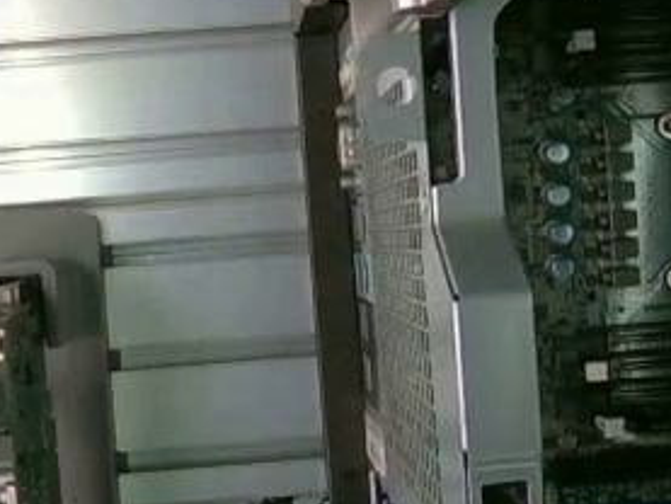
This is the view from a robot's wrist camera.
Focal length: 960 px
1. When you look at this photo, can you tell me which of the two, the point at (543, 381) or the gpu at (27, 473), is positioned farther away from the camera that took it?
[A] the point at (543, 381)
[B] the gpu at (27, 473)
[A] the point at (543, 381)
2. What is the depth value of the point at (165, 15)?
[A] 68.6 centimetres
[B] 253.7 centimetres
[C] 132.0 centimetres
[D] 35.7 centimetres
[D] 35.7 centimetres
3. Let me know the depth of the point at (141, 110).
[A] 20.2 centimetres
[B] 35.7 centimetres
[B] 35.7 centimetres
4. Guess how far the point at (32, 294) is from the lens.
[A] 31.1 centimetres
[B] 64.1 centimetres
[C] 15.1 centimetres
[A] 31.1 centimetres
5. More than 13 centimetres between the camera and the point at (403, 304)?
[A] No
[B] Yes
[B] Yes
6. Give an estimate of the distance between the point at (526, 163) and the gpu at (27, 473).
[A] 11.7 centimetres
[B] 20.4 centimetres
[B] 20.4 centimetres
